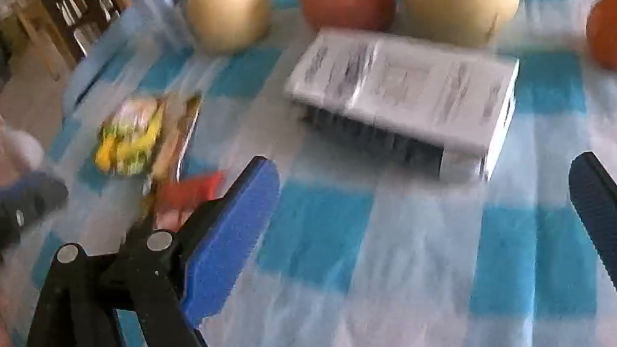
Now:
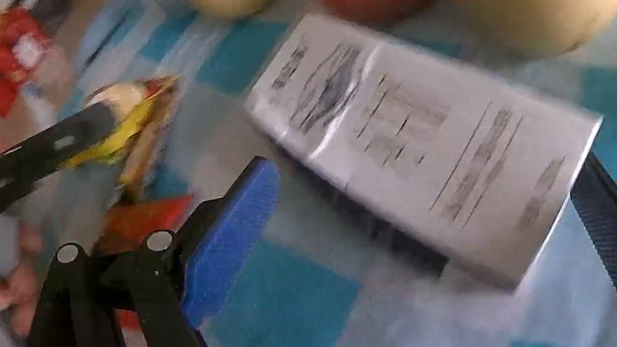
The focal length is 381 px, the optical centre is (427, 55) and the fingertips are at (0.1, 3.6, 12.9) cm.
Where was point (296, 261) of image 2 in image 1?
[325, 192]
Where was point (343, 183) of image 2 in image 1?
[371, 119]
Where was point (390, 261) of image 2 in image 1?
[395, 177]
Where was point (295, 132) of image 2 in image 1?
[331, 97]
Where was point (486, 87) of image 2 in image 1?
[447, 53]
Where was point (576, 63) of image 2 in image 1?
[491, 48]
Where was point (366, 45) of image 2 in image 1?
[371, 41]
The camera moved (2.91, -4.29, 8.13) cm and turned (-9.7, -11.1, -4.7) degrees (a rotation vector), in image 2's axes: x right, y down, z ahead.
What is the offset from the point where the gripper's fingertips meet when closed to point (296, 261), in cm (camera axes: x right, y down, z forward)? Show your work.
Match in image 1: (325, 192)
Lens distortion: too large to triangulate
Estimated depth ≈ 12.6 cm
Right of the camera ≈ -5.1 cm
Down from the camera ≈ 8.0 cm
From the fingertips = (right, down, depth) - fingertips = (-5.1, 8.0, 12.6) - (0.1, 3.6, 12.9) = (-5.2, 4.4, -0.3) cm
Between the fingers? no
